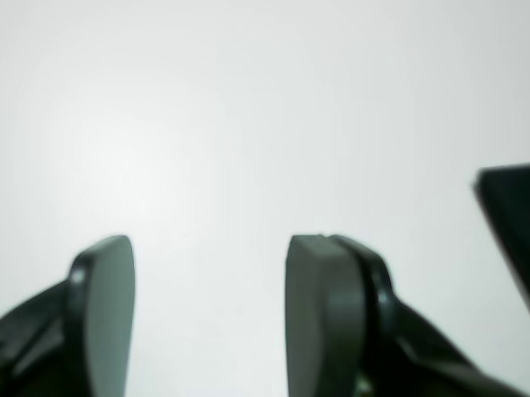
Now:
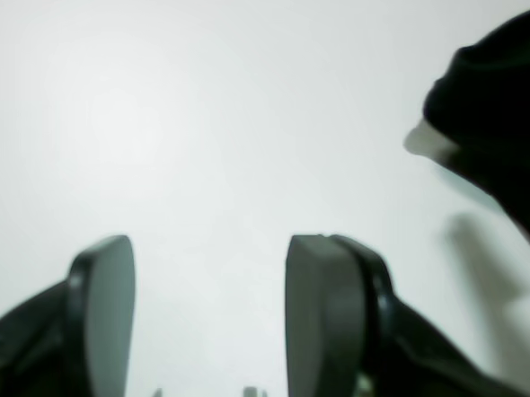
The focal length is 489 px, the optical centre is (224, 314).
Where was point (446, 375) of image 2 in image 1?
on the gripper
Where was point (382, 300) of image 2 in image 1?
on the gripper
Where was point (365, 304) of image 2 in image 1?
on the gripper
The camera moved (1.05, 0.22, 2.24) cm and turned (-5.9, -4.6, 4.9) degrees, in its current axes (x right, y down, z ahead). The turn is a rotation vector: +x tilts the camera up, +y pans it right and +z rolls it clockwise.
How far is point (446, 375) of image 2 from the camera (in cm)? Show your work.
In image 1: it moves with the camera, so can't triangulate
Depth by eye: about 7.0 cm
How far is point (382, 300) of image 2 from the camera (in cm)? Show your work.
In image 1: it moves with the camera, so can't triangulate
Depth by eye: about 8.3 cm
